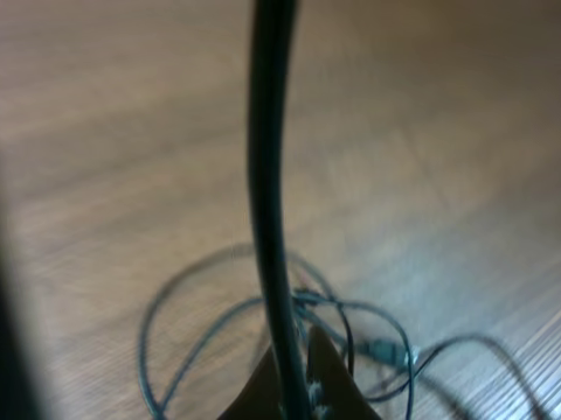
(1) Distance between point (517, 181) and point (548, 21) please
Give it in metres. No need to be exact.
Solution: 0.31
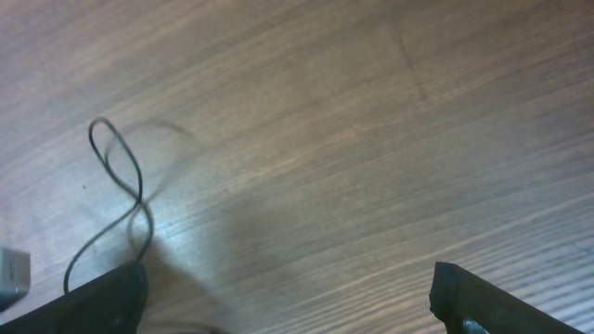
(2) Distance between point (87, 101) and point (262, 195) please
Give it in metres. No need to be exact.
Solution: 0.25
